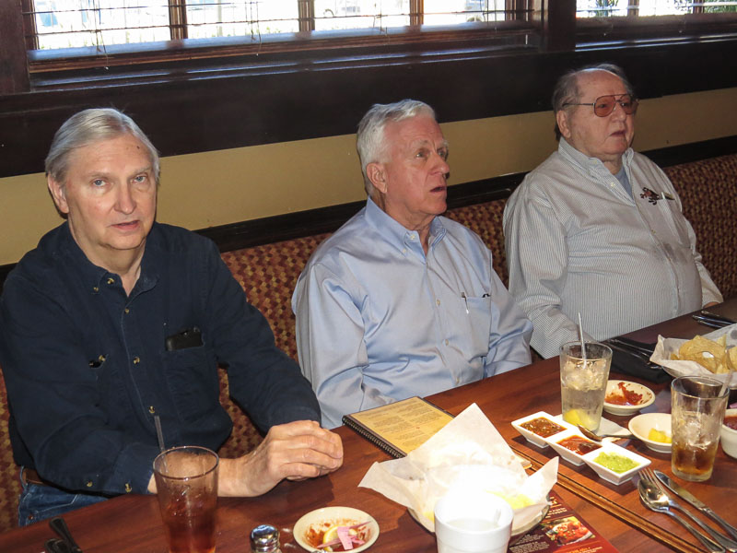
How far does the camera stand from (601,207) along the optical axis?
9.49 ft

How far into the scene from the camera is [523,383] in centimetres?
185

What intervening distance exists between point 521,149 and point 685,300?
38.0 inches

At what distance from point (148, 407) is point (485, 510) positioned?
1.03m

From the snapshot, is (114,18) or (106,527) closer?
(106,527)

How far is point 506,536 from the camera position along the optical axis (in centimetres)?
108

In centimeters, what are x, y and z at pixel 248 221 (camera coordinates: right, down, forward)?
(-40, -18, 262)

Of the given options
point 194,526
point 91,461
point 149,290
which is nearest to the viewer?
point 194,526

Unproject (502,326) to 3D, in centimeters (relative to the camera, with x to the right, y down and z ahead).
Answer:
(42, 16, 249)

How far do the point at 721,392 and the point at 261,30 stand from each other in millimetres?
1852

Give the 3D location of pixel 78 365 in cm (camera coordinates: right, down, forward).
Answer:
(-63, 19, 173)

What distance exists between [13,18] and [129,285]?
0.84 metres

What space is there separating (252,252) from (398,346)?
55 centimetres

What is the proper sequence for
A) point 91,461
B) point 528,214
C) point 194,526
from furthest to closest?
point 528,214, point 91,461, point 194,526

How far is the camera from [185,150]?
244 cm

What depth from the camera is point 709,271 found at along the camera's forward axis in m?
3.67

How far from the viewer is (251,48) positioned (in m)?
2.62

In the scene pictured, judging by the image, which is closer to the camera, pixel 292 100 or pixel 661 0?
pixel 292 100

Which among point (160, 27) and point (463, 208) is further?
point (463, 208)

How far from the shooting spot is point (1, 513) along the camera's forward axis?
1986 millimetres

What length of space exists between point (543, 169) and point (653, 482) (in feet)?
5.67

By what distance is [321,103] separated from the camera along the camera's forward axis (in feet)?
8.90

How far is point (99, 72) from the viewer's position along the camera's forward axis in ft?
7.74
